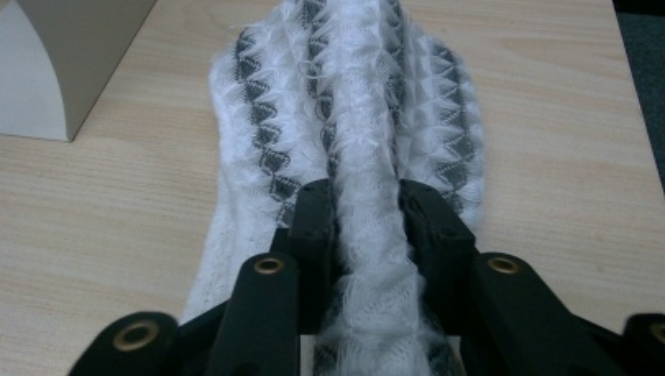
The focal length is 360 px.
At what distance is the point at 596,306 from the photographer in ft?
0.39

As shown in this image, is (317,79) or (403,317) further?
(317,79)

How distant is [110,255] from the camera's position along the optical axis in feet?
0.44

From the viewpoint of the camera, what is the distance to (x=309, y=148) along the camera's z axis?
97 millimetres

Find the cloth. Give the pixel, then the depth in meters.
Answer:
(355,87), 0.098 meters

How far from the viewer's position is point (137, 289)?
12.7 cm

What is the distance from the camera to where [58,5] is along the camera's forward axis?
5.49 inches

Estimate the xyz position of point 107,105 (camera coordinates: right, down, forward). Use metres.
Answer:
(-0.106, -0.039, 0.166)

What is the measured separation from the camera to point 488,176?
0.14 m

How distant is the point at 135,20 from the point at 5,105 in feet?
0.24

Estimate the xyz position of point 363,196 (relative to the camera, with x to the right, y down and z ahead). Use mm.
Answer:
(7, 2, 85)

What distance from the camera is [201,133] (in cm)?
15.7

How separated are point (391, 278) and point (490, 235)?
0.229 feet

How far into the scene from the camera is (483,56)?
0.562 ft

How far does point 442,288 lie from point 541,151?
0.10 m

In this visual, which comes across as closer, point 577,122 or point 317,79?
point 317,79

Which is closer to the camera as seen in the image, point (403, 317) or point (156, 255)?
point (403, 317)

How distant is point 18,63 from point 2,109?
0.100ft
